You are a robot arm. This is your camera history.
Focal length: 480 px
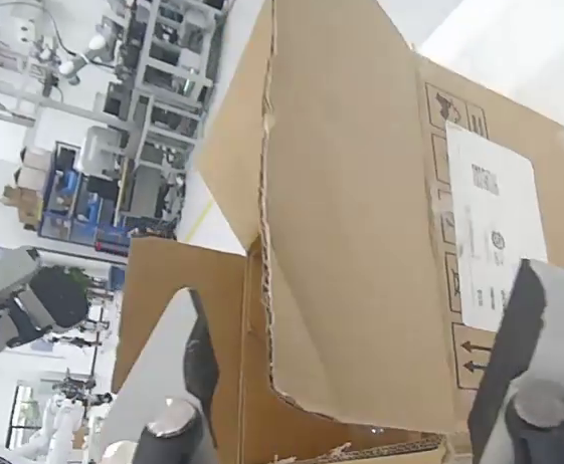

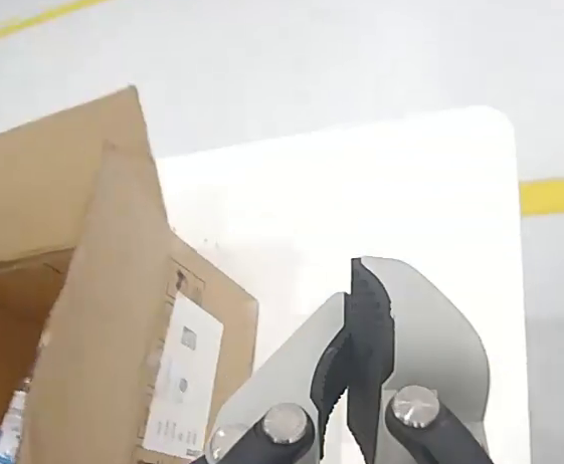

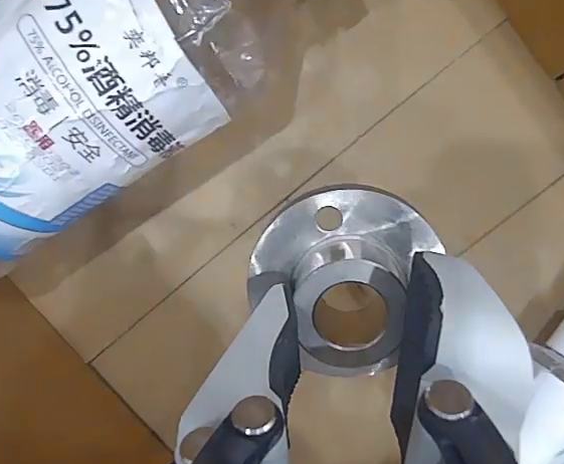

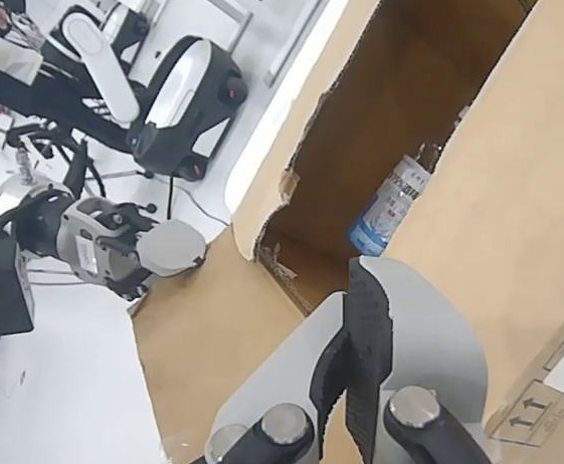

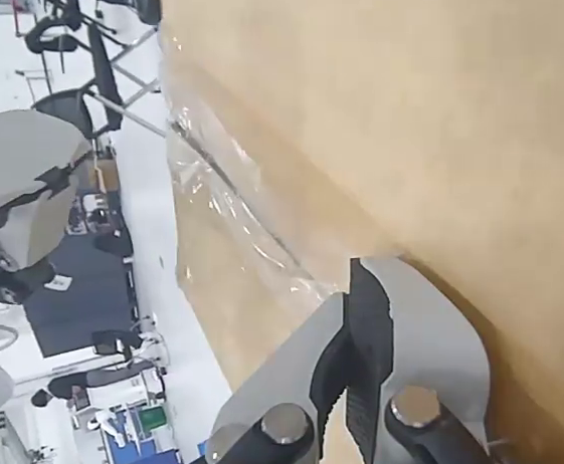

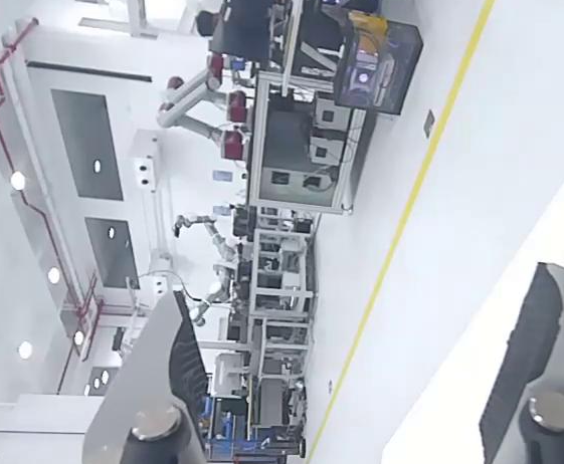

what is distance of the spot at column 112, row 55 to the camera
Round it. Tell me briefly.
About 303 inches from the camera.
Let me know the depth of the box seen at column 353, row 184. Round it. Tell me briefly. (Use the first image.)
I'd say 8 inches.
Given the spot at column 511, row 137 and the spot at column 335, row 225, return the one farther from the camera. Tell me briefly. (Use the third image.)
The spot at column 511, row 137, I'd say.
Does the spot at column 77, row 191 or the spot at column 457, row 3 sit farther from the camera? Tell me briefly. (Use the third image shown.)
The spot at column 457, row 3 is further.
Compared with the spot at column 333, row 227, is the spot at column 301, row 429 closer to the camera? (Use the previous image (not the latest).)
yep
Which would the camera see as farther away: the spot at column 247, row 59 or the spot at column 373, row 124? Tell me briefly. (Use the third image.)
The spot at column 373, row 124 is further.
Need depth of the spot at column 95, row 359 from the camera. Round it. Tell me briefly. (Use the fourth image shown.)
Roughly 112 inches.
